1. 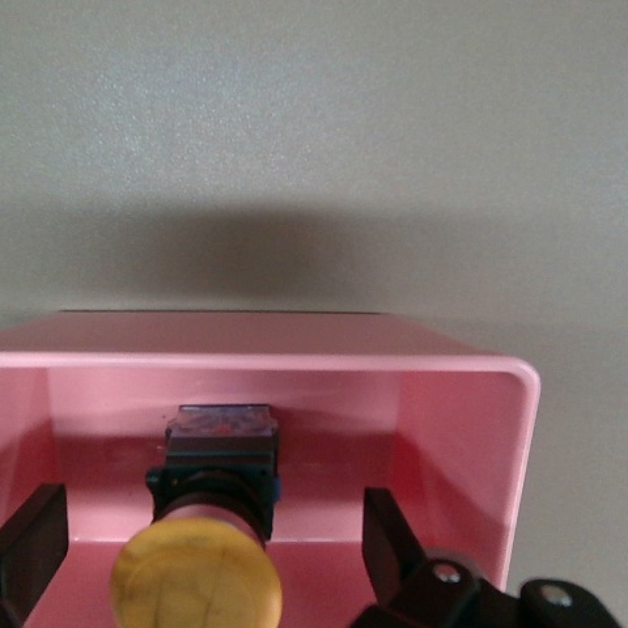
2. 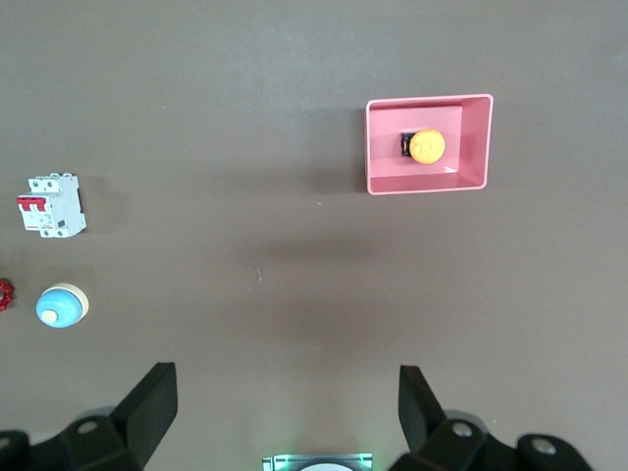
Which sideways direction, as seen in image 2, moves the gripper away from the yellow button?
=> left
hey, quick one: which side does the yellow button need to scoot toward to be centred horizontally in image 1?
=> right
